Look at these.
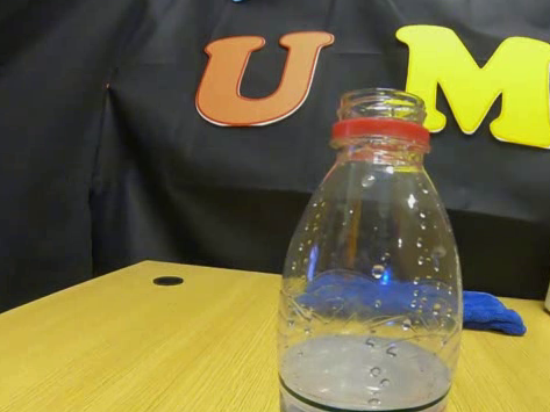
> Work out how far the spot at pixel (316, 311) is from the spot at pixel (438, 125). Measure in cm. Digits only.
57.6
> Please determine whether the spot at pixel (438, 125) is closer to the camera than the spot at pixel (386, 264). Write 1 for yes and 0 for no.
0
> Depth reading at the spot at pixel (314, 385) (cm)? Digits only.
8.1
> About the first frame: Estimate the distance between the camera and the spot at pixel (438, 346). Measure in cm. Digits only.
7.9
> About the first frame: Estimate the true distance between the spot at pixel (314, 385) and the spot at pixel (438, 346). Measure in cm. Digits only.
3.3
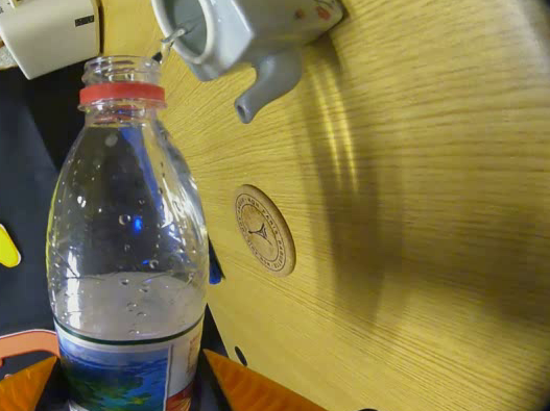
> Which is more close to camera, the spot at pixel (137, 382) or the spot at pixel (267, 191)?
spot at pixel (137, 382)
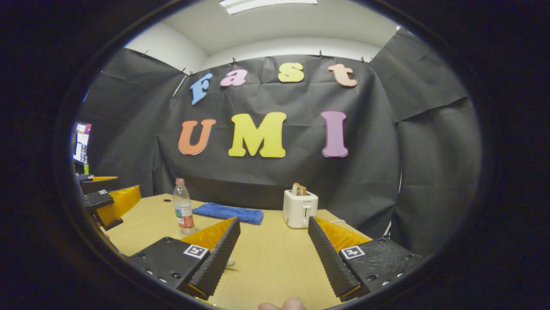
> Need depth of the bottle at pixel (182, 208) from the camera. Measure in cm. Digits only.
33.7
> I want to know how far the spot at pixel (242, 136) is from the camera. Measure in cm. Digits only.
82.5
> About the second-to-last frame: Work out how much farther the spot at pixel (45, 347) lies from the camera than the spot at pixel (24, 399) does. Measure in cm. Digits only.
42.3
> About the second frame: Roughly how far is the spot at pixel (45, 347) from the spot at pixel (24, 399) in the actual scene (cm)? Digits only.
61.2
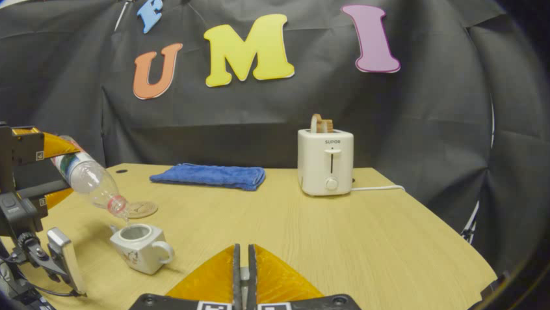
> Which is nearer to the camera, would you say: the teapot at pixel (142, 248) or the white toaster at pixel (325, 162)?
teapot
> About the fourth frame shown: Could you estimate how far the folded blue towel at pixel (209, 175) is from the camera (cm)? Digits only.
60.1
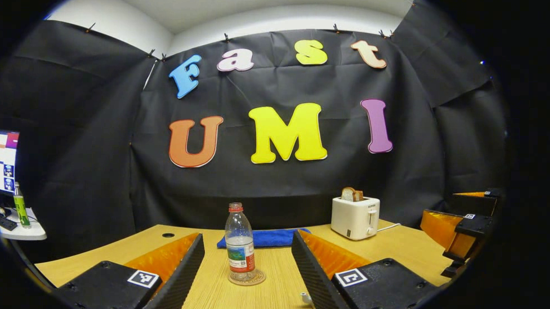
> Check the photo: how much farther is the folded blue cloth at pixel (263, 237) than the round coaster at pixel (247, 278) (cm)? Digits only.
23.9
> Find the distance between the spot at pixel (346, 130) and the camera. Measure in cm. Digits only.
69.4
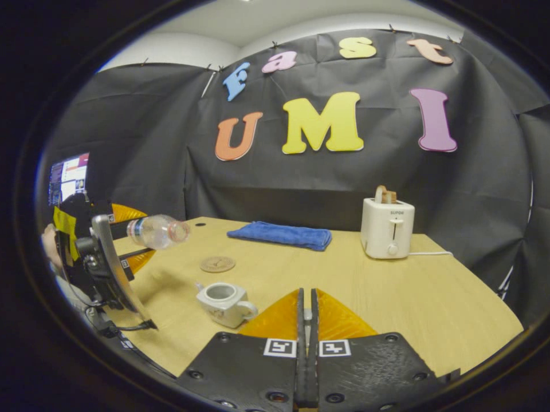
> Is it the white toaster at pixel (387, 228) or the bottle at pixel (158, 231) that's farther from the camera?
white toaster
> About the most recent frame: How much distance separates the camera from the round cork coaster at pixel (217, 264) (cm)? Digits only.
43.4
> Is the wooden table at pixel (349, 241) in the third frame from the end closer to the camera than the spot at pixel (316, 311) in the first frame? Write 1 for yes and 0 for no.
0
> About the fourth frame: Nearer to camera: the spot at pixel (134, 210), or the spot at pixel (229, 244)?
spot at pixel (229, 244)
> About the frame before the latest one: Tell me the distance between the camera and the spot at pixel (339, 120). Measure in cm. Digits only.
70.6
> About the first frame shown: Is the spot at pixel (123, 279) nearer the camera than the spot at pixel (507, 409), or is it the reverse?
spot at pixel (507, 409)
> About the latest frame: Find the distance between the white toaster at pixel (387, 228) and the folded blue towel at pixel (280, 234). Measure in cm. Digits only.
35.2
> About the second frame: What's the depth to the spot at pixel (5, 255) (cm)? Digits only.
41.9
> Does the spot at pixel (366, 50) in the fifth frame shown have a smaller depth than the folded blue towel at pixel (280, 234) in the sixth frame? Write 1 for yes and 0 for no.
0
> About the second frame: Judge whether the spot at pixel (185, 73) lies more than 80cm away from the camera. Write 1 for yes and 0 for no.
0
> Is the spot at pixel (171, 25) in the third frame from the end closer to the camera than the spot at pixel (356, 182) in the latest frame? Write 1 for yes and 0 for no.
0
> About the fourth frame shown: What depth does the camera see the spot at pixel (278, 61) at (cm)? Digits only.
66.1
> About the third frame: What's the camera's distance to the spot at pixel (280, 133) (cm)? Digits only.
78.4
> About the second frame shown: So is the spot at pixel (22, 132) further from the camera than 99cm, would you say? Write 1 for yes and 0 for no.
0
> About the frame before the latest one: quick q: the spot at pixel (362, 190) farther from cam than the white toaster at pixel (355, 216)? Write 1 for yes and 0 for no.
1
